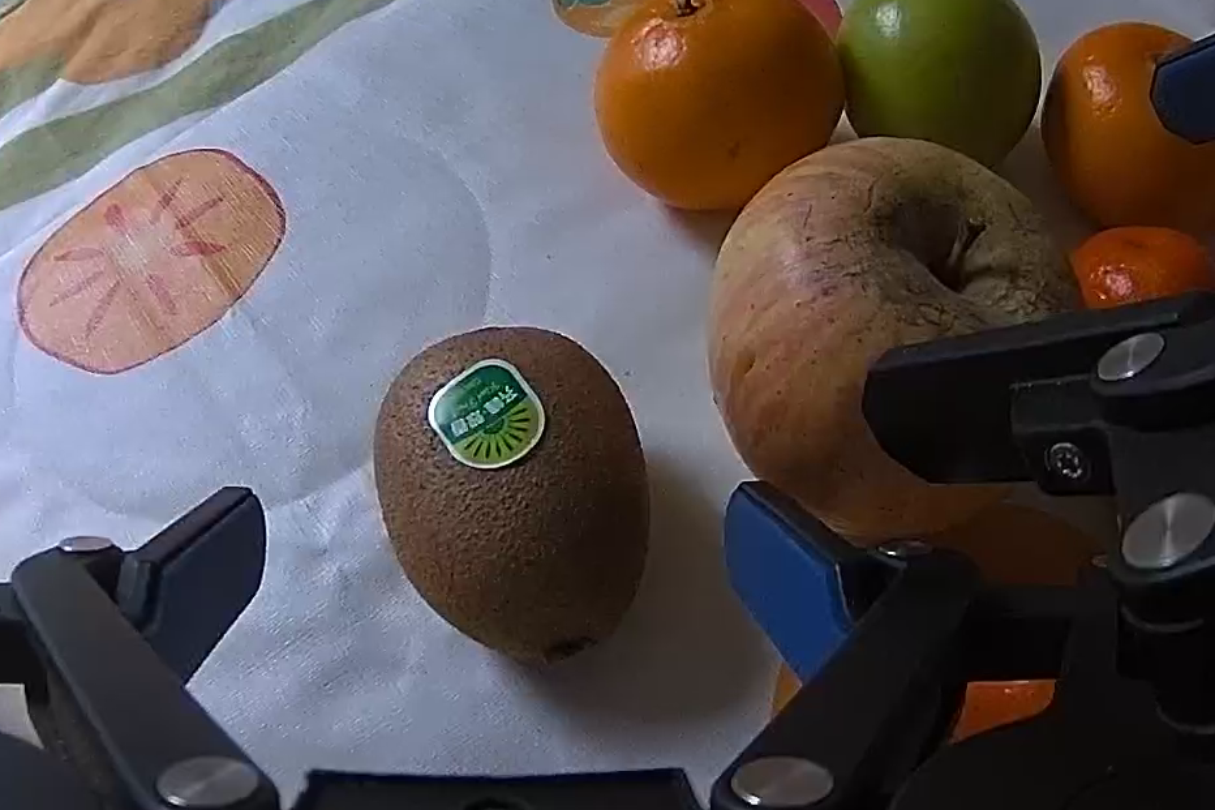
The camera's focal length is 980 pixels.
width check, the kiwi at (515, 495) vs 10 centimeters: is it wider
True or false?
false
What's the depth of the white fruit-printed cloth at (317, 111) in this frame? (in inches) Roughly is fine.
Looks like 12 inches.
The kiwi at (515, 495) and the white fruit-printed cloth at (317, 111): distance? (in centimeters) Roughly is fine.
Estimated: 18 centimeters.
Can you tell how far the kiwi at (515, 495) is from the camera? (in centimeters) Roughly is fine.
It's roughly 16 centimeters from the lens.
